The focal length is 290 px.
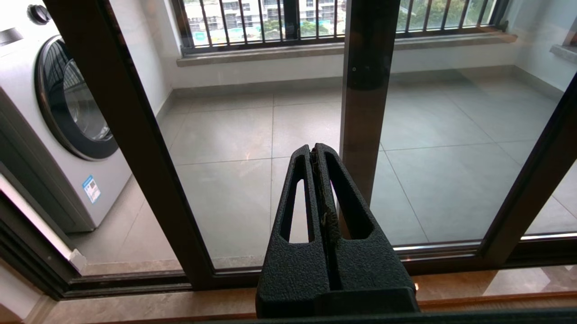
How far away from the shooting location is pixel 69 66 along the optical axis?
1.032m

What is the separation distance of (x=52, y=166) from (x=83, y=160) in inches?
4.77

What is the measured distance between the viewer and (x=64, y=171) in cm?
100.4

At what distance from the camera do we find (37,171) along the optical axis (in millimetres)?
989

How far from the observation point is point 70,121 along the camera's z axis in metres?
1.024

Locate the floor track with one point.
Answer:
[443,249]

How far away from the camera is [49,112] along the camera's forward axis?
93.8 centimetres

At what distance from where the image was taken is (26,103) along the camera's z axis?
0.870 metres

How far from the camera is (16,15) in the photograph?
88.9cm

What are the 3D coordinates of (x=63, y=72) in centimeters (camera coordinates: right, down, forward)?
(-79.7, -31.6, 100.9)

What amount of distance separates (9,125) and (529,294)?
1.681m

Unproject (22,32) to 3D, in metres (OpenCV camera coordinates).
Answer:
(-0.827, -0.403, 0.890)

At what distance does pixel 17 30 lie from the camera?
876mm
